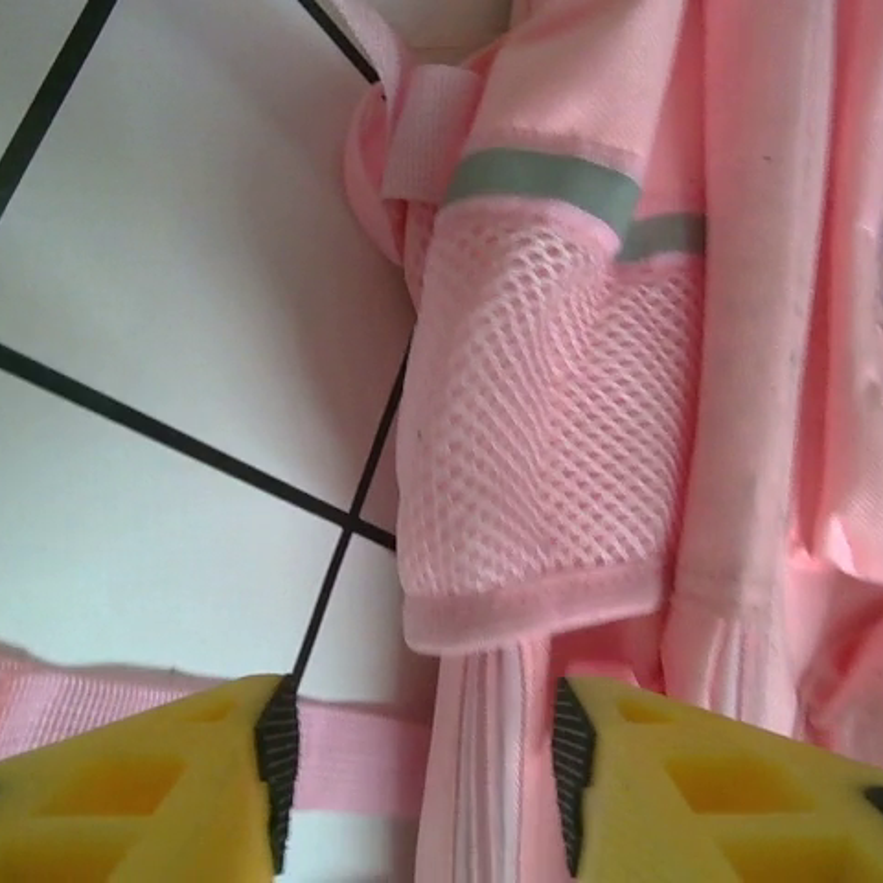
Query: The grey reflective strip near <538, 181> sideways from the fingers: how far in cm? Digits only. Count right as positive.
Result: 1.9
Query: What's the move from fingertips to the flat pink strap near <50, 709>, per gripper axis in cm? Digits only. Positive means right and down and forward.
Result: -6.8, 2.9, 2.7
Query: how much up/down does the arm need to go, in the gripper's frame, to face the grey reflective strip near <538, 181> straight on
Use cm. Digits only. Positive means down.
Result: -5.8
Query: What distance along the pointing axis separates the jaws from the grey reflective strip near <538, 181> in cm? Digits only.
Result: 6.2
